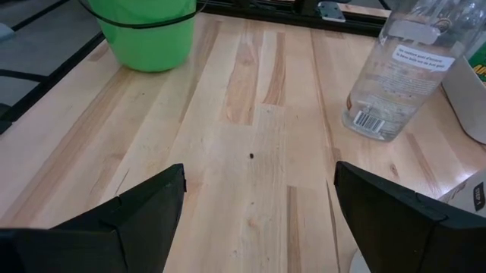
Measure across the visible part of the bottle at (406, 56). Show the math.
True size ≈ 7.4 cm
Edges: (379, 35), (439, 82)
Size in pixels = √((439 - 379)² + (82 - 35)²) = 76 px
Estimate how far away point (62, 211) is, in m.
0.22
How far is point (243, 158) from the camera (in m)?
0.28
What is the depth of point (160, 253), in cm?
8.1
